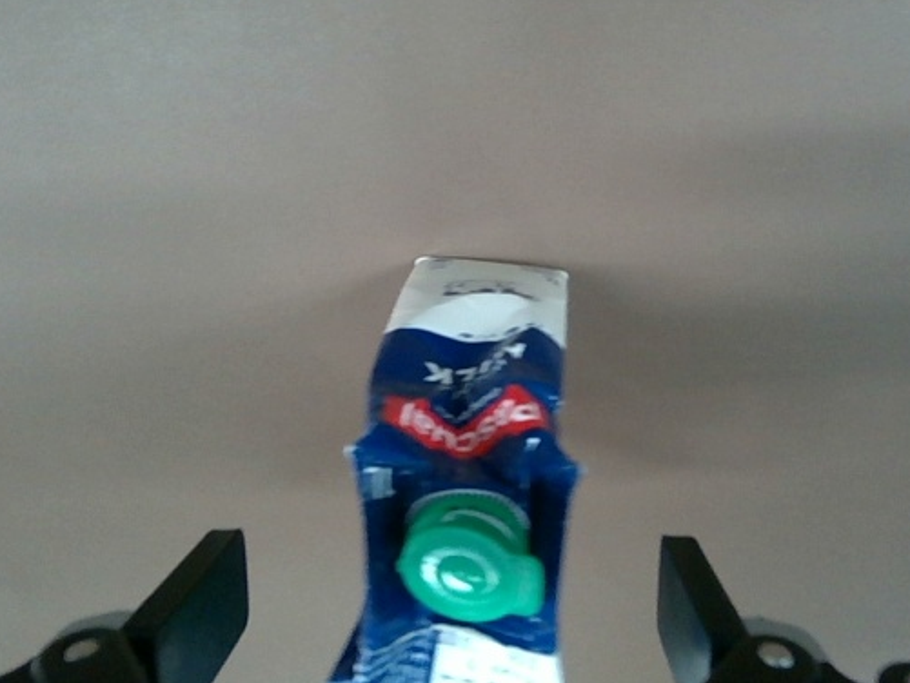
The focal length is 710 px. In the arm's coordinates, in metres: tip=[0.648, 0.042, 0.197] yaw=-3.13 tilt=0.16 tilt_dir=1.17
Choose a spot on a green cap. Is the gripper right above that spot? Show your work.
Green cap: pixel (467, 562)
Spot straight below the gripper: (459, 552)
Error right in the picture ≈ 0.002 m
Error up in the picture ≈ 0.000 m
Picture right, in the arm's axes = (cos(yaw), sin(yaw)) = (cos(-3.13), sin(-3.13)) = (-1.000, -0.012)
Picture up, in the arm's axes = (-sin(yaw), cos(yaw)) = (0.012, -1.000)
Move = error right × picture right + error up × picture up = 0.002 × (-1.000, -0.012) + 0.000 × (0.012, -1.000) = (-0.002, 0.000) m
Goal = tip + move = (0.648, 0.042) + (-0.002, 0.000) = (0.646, 0.042) m
Length of the move = √((-0.002)² + 0.000²) = 0.002 m
Lined up (within 0.02 m)? 0.002 < 0.02, so yes
